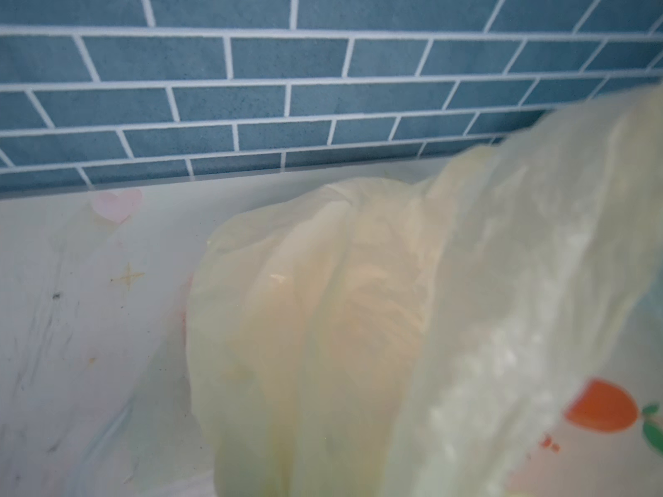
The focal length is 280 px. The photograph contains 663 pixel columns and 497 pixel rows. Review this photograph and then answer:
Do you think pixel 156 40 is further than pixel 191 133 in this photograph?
No

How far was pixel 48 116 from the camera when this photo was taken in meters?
0.24

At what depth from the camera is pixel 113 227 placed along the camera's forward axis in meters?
0.27

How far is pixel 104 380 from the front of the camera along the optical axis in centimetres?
19.5

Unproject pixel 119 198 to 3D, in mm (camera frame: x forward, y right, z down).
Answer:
(290, -239, -53)

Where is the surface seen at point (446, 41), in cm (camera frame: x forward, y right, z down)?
(34.3, 12.4, -21.3)

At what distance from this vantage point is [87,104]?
0.25 meters

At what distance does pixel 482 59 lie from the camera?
0.38 meters

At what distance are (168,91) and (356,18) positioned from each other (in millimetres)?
195

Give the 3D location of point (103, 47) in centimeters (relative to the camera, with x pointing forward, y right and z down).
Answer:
(22.6, -19.5, -16.0)

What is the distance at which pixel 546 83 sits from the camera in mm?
455

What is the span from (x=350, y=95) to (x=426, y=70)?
9.5 cm

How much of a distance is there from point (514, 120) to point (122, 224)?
0.58 m

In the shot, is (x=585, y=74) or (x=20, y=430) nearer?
(x=20, y=430)

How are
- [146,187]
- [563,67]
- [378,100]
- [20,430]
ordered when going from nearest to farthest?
[20,430], [146,187], [378,100], [563,67]

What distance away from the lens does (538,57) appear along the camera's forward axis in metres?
0.41

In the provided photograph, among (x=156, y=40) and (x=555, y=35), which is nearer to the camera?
(x=156, y=40)

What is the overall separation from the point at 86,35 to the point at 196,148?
0.13 meters

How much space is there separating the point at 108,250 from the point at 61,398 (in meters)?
0.13

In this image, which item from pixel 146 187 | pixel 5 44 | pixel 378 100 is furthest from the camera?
pixel 378 100

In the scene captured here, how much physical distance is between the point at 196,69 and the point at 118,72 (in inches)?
2.68

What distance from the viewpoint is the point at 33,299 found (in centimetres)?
21.4

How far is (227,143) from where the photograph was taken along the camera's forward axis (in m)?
0.34
